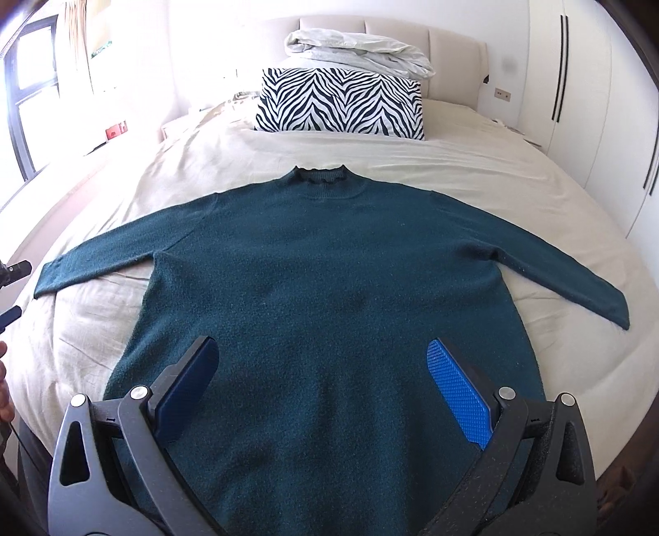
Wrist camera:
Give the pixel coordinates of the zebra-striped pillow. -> (340, 103)
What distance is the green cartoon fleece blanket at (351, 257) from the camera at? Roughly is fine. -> Not visible.
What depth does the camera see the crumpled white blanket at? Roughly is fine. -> 74 cm.
